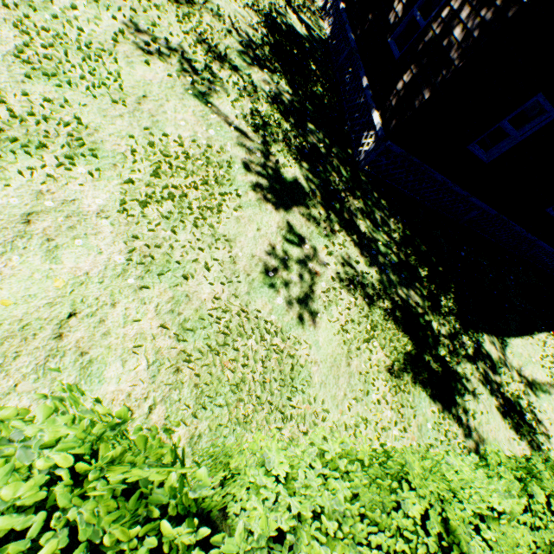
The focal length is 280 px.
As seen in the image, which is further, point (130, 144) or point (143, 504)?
point (130, 144)

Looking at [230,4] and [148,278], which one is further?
[230,4]

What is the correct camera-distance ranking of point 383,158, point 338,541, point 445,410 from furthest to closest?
point 383,158 → point 445,410 → point 338,541

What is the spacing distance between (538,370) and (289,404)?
8.51 metres

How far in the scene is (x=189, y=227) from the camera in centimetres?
419

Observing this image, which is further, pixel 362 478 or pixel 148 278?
pixel 148 278

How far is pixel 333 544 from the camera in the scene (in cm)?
181

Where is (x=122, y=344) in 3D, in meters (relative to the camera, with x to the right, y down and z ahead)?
(-1.73, 0.75, 3.10)

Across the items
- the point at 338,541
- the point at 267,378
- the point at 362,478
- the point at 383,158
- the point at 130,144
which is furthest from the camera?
the point at 383,158

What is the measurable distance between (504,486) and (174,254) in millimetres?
4566

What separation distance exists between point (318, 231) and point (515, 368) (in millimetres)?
6942

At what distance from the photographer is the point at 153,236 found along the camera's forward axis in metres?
3.83

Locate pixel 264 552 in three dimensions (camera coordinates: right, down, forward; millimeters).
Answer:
(-71, 1553, 1561)

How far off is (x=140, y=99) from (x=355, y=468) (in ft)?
19.7

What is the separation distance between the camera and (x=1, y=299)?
2727 millimetres

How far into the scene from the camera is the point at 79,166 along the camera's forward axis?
3.70m

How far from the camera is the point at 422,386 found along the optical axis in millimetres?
5438

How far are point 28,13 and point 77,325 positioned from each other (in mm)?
5097

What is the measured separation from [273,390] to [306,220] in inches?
135

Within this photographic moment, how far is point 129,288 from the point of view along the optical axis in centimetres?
338

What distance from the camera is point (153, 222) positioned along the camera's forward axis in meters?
3.87

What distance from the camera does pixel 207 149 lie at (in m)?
4.98

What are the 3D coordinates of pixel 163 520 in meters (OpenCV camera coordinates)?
(-0.45, 0.96, 1.09)
